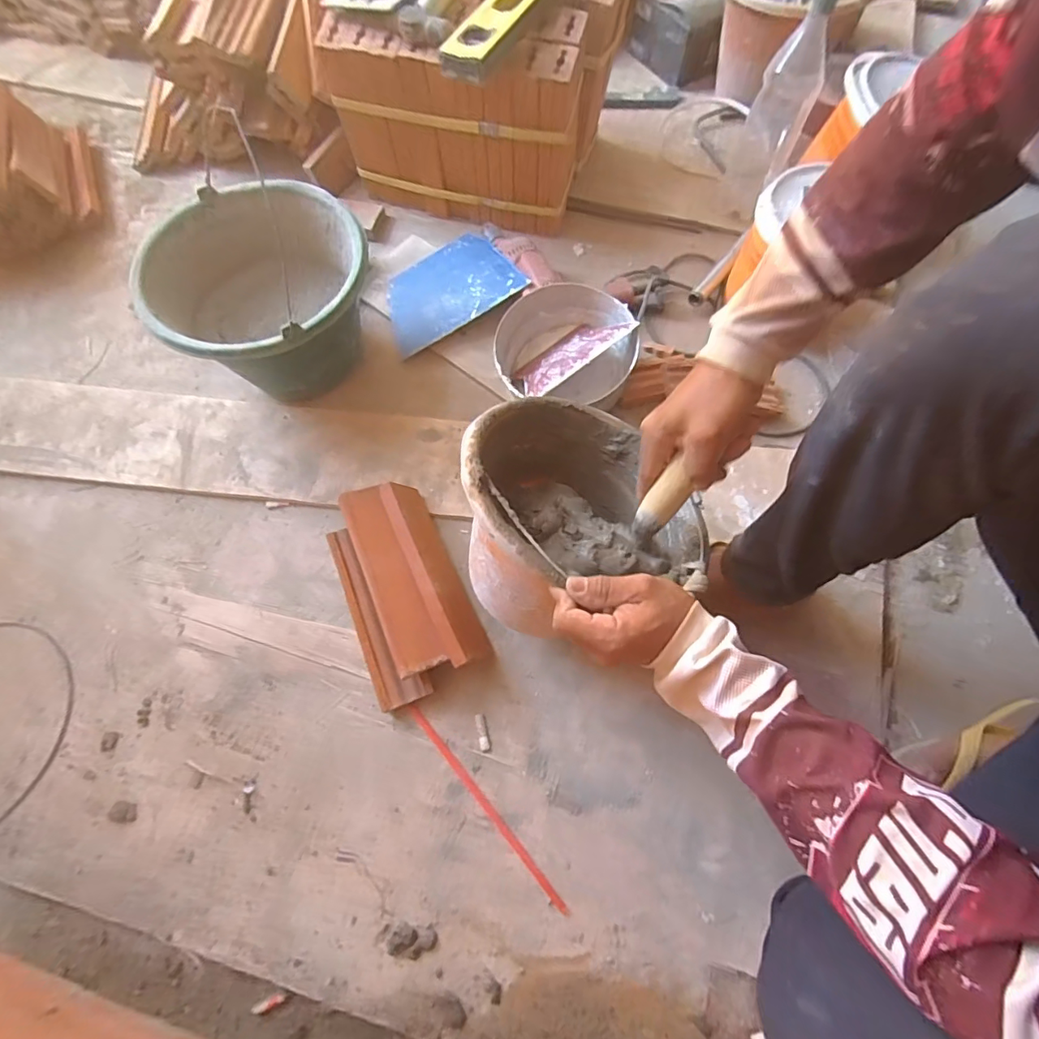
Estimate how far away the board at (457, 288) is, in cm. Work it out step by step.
Edges: (393, 336), (513, 263)
Actual size ≈ 21.5 cm
Size in the image = √((513 − 393)² + (336 − 263)²) = 140 px
Focal length ≈ 500 px
Depth = focal length × actual size / size in the image = 500 × 21.5 / 140 = 76.8 cm
